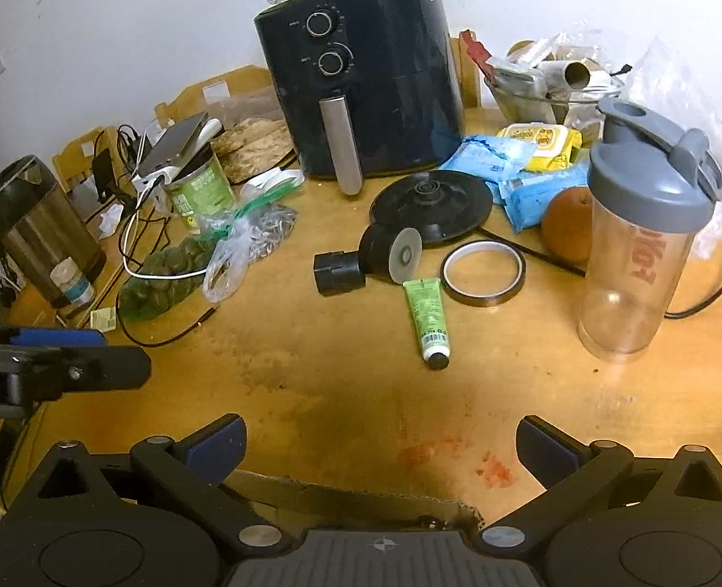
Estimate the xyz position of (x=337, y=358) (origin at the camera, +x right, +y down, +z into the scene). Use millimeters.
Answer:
(-21, 58, 369)

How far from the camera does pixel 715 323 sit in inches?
11.11

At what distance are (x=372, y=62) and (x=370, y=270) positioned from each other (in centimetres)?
25.1

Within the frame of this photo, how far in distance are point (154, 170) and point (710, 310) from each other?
656 millimetres

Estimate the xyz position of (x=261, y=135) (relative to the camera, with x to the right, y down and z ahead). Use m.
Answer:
(-0.174, -0.274, 0.667)

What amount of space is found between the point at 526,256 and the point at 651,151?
22.3cm

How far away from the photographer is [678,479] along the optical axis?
0.196 feet

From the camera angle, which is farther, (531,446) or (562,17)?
(562,17)

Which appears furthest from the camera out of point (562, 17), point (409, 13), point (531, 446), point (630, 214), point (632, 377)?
point (562, 17)

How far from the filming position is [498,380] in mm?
313

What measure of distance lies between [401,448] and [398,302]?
150 millimetres

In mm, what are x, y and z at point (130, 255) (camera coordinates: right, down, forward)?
(-385, -70, 615)

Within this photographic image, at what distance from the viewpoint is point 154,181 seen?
18.89 inches

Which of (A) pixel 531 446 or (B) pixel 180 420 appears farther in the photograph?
(B) pixel 180 420

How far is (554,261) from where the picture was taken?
0.380 metres

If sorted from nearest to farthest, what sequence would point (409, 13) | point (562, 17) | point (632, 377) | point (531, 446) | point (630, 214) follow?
point (531, 446) → point (630, 214) → point (632, 377) → point (409, 13) → point (562, 17)

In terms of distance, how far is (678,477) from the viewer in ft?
0.197

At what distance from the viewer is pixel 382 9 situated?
1.267ft

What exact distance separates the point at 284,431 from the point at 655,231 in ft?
1.017

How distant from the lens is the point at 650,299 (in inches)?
9.25

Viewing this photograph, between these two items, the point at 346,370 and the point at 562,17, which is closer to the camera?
the point at 346,370

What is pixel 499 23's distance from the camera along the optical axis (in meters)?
0.590

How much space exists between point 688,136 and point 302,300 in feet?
1.235
